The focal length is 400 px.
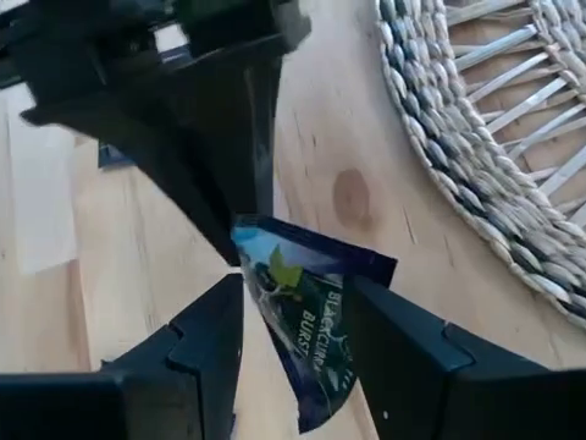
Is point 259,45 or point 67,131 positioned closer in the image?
point 259,45

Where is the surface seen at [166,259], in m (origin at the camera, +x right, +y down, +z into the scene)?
(-0.066, 0.021, 0.201)

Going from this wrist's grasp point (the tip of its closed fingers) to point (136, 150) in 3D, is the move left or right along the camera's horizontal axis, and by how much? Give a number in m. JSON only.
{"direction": "left", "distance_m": 0.048}

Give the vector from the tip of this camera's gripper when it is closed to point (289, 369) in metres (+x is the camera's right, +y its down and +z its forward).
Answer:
(-0.003, 0.028, 0.015)

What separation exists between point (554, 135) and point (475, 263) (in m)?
0.061

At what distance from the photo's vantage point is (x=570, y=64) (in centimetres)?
17.3

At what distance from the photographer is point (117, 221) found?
21.4 cm

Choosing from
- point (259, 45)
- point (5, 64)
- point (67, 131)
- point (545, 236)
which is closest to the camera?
point (259, 45)

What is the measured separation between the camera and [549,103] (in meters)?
0.174

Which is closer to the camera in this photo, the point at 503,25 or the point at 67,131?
the point at 503,25

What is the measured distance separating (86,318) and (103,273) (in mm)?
25

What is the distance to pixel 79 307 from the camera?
0.679 feet

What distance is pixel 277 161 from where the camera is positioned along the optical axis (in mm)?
199

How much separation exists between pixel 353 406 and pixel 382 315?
10.4 centimetres

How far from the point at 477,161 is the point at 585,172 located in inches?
1.55

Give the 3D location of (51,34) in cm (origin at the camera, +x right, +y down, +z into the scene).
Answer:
(-5.8, -4.4, 9.1)

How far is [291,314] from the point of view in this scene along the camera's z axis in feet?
0.396

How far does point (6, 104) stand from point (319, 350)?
0.272m

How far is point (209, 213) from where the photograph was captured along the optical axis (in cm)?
12.5

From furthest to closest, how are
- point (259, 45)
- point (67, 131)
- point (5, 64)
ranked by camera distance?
point (67, 131) > point (5, 64) > point (259, 45)

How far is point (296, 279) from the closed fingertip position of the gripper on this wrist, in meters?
0.010

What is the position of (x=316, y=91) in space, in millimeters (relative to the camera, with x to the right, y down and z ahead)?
(12, -65, 203)

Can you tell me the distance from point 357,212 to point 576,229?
0.276 ft

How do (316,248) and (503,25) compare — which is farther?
(503,25)

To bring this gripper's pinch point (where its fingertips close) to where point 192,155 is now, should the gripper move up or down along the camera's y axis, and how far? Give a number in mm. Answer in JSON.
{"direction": "up", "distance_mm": 38}

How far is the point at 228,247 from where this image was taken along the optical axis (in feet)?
0.436

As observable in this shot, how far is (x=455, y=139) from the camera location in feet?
0.586
